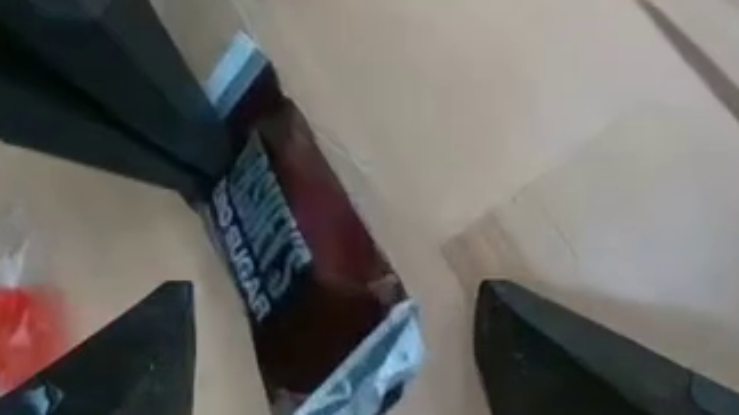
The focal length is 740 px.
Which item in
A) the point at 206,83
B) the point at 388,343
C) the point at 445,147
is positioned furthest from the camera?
the point at 206,83

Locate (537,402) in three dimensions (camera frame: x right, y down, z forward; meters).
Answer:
(0.020, 0.023, 0.092)

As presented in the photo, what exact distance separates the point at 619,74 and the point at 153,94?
7.1cm

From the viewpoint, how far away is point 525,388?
0.09 meters

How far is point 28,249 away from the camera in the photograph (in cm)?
16.3

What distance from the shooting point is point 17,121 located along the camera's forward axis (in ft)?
0.38

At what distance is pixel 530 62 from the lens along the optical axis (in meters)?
0.11

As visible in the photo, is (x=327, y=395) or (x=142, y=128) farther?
(x=142, y=128)

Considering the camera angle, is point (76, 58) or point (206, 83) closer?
point (76, 58)

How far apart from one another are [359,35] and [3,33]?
0.193ft

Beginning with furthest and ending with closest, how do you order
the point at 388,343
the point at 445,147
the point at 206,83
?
1. the point at 206,83
2. the point at 445,147
3. the point at 388,343

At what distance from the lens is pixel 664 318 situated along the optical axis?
0.10m

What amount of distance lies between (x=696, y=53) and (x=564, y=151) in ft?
0.07

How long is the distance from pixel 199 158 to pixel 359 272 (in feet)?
0.14

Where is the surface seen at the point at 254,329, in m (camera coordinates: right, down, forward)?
(-0.018, 0.019, 0.113)

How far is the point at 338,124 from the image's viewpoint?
0.13 metres

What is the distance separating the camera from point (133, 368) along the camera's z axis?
0.07m

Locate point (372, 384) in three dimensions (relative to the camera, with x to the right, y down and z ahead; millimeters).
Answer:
(0, 23, 97)

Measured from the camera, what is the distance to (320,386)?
10.1cm

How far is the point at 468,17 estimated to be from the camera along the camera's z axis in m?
0.12

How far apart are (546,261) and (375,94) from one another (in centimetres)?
3.9

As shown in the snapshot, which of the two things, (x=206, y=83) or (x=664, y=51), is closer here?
(x=664, y=51)

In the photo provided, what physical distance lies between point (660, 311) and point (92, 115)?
0.301ft
